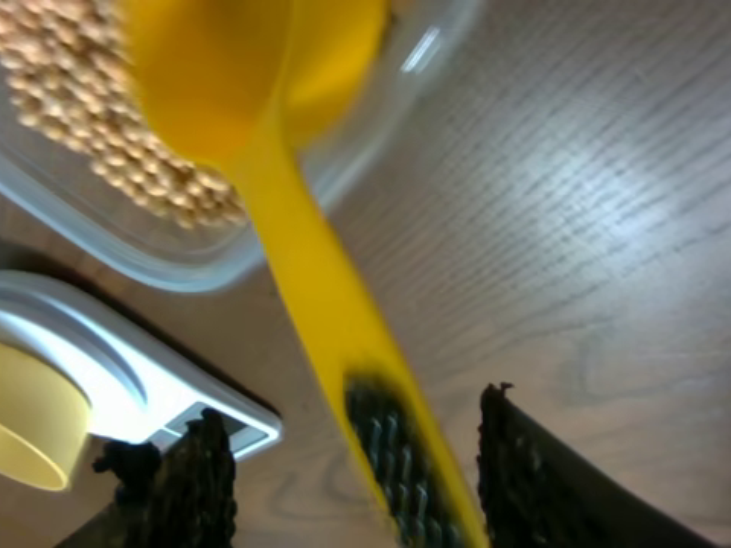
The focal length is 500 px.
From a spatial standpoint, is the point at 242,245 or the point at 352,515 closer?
the point at 242,245

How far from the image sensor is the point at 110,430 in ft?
1.20

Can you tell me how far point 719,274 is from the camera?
19.1cm

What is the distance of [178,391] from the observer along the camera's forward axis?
12.42 inches

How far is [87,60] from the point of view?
14.0 cm

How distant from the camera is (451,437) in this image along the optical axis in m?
0.31

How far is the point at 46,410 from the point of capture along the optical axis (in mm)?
285

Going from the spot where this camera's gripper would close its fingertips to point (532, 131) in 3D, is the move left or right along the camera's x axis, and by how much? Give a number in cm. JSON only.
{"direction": "right", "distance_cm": 6.3}

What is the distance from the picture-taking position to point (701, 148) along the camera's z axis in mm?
163

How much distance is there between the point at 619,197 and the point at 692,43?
5.3 cm

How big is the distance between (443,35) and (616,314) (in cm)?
13.6

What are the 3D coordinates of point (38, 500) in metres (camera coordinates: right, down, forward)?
(-0.479, 0.331, 0.692)

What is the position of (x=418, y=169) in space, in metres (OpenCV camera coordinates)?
(0.020, -0.040, 0.193)

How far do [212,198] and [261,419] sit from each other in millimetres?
213

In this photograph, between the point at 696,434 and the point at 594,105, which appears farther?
the point at 696,434

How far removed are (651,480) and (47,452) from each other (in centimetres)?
34.7

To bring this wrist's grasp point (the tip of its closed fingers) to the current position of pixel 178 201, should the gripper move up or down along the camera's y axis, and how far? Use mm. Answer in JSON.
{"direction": "up", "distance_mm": 58}

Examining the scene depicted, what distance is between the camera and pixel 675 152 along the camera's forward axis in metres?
0.17

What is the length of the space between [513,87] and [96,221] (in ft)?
0.47

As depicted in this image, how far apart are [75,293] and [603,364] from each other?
296mm

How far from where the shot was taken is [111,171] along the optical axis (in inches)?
6.25

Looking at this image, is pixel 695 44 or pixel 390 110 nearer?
pixel 695 44

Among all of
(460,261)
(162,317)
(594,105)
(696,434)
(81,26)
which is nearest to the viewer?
(81,26)

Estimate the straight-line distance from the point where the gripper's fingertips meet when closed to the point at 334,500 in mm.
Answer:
356

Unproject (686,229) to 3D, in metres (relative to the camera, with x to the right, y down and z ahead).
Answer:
(0.114, -0.016, 0.182)

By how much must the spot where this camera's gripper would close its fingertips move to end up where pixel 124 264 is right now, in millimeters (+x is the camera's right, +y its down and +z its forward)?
(-74, -38, 63)

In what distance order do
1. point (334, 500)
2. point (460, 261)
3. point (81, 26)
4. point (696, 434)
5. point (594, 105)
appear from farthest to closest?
point (334, 500), point (696, 434), point (460, 261), point (594, 105), point (81, 26)
